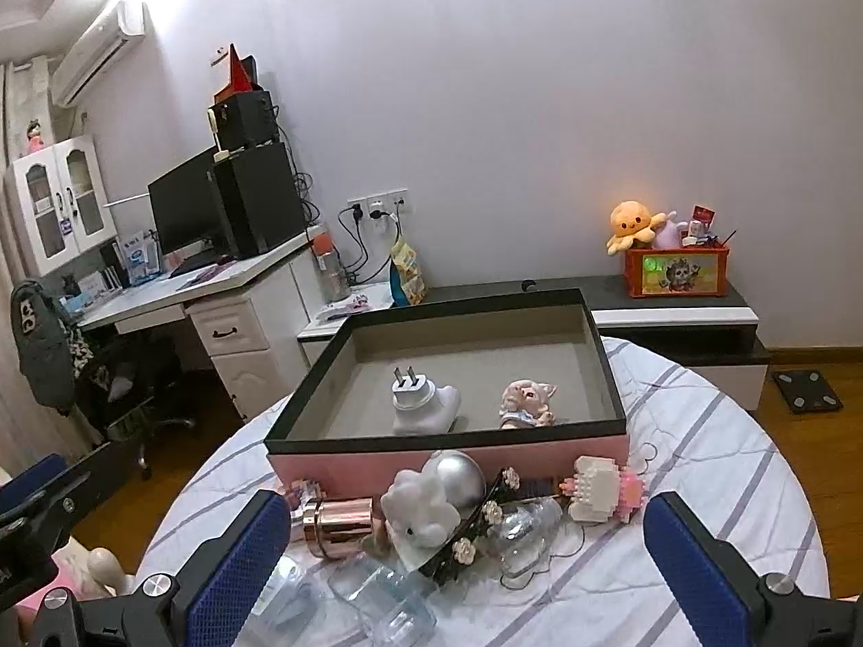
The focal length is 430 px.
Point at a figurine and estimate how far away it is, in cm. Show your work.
Location: (524, 408)
Endpoints: (501, 404), (548, 404)
Size in pixels = 548 - 501 = 47 px
True size ~ 3.9 cm
Depth = focal length * true size / size in pixels = 430 * 3.9 / 47 = 35.7 cm
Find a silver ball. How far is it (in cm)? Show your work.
Location: (463, 479)
Endpoints: (436, 451), (478, 502)
Size in pixels = sqrt((478 - 436)**2 + (502 - 451)**2) = 66 px
True size ~ 4.2 cm
Depth = focal length * true size / size in pixels = 430 * 4.2 / 66 = 27.4 cm
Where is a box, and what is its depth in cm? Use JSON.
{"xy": [691, 269], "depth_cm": 113.9}
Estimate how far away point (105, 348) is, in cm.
138.7
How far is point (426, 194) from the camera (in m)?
1.40
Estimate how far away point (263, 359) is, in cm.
126.0
